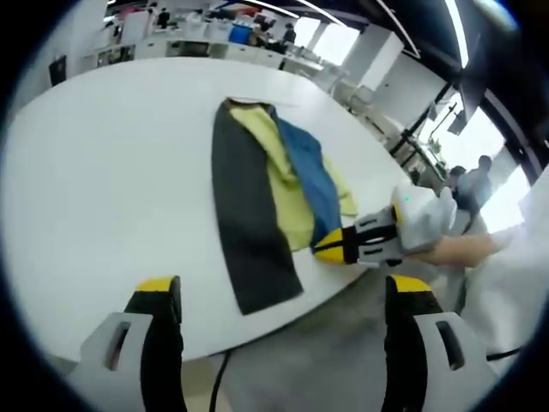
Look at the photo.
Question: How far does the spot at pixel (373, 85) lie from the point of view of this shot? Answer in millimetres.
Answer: 3420

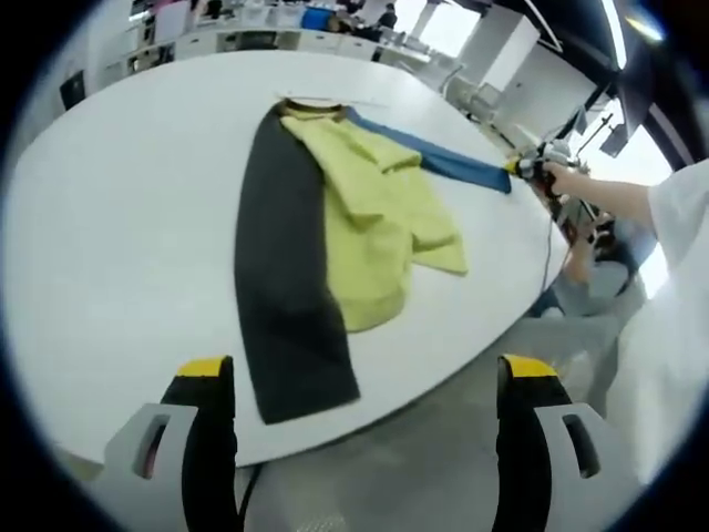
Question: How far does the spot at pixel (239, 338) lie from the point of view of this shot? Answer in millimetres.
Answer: 177

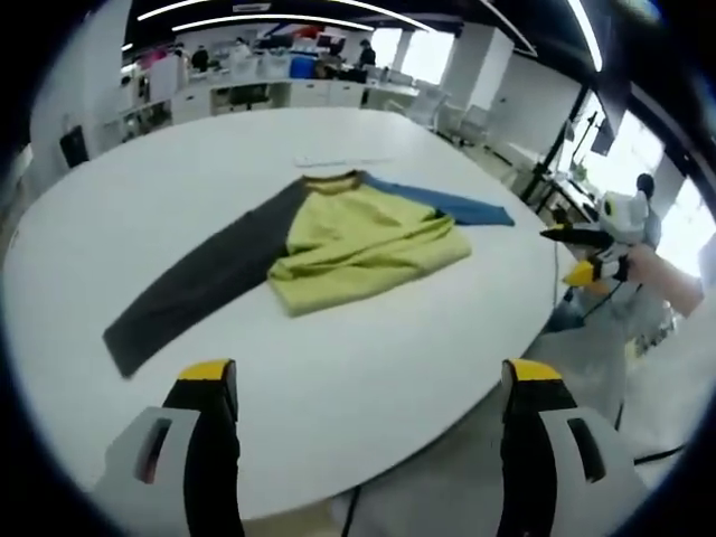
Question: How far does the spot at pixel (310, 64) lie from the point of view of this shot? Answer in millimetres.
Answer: 1705

